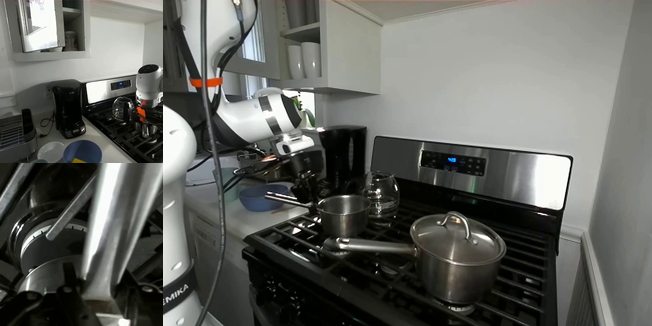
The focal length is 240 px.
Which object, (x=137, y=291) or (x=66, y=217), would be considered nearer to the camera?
(x=137, y=291)

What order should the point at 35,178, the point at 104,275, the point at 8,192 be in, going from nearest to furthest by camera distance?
the point at 104,275 < the point at 8,192 < the point at 35,178

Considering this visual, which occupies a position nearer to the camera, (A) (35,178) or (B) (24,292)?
(B) (24,292)

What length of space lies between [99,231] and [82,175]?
0.15m

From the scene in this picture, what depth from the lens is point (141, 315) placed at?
12.4cm

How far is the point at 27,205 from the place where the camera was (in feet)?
0.90

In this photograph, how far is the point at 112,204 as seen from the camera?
0.377 feet

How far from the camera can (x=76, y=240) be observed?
27.2 centimetres

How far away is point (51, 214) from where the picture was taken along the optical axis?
27.5 centimetres

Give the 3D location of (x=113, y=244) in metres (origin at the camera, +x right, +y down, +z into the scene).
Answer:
(0.016, 0.000, 0.128)

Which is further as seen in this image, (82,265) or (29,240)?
(29,240)

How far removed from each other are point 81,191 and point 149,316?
12.0 centimetres

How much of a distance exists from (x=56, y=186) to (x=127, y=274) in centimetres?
14.6

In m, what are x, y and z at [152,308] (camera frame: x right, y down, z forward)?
(0.030, 0.028, 0.109)

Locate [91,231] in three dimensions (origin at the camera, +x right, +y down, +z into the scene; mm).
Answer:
(5, -7, 132)

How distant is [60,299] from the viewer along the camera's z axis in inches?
4.61

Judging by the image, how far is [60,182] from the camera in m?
0.26

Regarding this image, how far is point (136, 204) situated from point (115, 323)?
7.8 cm

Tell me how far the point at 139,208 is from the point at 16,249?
218 millimetres

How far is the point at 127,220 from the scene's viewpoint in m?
0.12

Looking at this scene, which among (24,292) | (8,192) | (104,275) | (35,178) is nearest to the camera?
(24,292)

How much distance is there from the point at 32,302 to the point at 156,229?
0.22 metres

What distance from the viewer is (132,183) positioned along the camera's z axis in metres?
0.11
